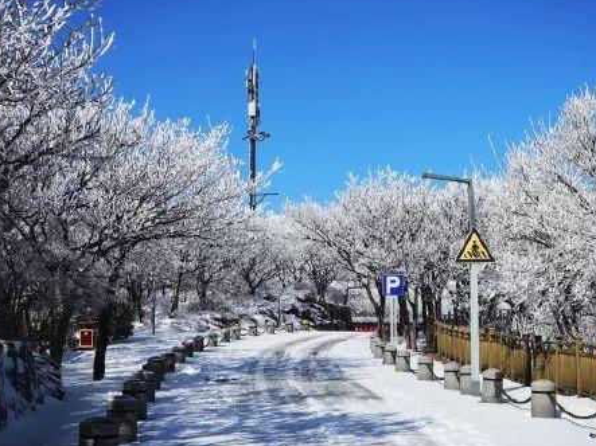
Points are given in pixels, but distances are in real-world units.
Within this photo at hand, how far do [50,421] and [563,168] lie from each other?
45.8 feet

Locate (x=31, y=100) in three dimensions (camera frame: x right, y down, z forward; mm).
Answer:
(-3199, -1482, 8921)

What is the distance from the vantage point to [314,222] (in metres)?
46.3

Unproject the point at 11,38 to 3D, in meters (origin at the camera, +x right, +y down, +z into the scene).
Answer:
(-3.68, -2.38, 9.56)

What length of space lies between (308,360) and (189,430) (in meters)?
13.9

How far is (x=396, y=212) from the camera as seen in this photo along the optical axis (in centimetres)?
3935

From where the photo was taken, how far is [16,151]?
15.5 meters

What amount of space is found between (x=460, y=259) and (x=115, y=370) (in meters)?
11.9

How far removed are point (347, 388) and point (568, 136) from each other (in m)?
8.72

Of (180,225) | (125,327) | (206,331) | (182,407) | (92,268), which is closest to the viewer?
(182,407)

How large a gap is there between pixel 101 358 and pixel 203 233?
4680mm

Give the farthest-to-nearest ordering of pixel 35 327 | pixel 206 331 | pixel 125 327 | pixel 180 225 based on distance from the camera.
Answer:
pixel 206 331 > pixel 125 327 > pixel 35 327 > pixel 180 225

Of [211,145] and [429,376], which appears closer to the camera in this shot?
[429,376]

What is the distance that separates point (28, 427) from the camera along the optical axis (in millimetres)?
12582

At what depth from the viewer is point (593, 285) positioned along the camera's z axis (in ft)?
61.3

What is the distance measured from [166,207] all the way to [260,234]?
45.3 meters

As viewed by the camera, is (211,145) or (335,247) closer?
(211,145)

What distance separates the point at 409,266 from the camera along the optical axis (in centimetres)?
3501

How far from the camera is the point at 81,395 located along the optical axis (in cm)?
1704

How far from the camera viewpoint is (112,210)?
18797 mm

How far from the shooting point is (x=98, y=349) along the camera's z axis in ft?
67.1

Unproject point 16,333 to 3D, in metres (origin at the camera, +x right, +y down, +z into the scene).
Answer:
(-6.75, 2.68, 17.84)

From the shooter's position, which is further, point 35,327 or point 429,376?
point 35,327
